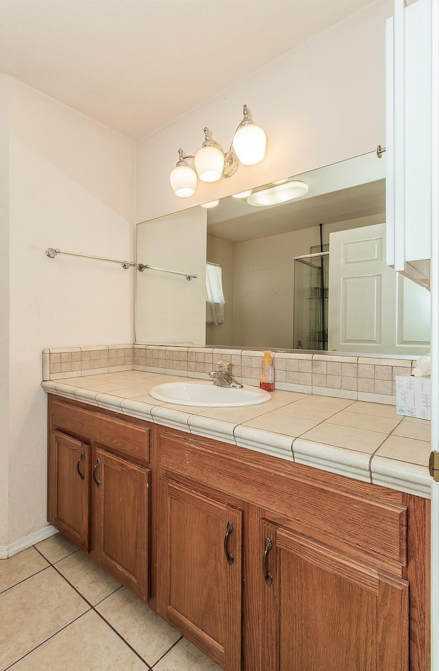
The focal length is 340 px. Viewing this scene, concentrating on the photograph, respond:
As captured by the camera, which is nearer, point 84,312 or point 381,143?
point 381,143

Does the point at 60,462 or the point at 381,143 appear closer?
the point at 381,143

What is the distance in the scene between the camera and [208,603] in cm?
103

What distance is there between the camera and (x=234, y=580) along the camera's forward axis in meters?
0.97

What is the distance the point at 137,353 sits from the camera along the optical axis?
2.20 m

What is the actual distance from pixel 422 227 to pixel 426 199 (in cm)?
5

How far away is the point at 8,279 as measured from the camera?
5.35 ft

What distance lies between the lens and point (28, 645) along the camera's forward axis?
1199mm

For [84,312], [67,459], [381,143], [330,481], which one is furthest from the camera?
[84,312]

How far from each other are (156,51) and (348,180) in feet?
3.35

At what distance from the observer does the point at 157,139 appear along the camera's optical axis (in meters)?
2.09

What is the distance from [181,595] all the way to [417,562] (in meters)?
0.79

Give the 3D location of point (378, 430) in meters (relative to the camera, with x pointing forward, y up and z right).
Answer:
(0.93, -0.26, 0.43)

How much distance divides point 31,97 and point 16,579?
2283 mm

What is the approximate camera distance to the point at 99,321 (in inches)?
80.2

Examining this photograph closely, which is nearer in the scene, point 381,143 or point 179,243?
point 381,143

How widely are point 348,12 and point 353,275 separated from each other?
1005 mm

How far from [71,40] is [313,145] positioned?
1.11 metres

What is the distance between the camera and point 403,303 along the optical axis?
1.25 m

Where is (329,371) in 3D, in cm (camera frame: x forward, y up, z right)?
(139, -15, 45)

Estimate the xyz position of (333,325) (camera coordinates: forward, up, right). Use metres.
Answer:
(1.43, 0.04, 0.48)

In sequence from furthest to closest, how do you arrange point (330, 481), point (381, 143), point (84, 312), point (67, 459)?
point (84, 312) → point (67, 459) → point (381, 143) → point (330, 481)

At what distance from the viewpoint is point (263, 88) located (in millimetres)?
1596
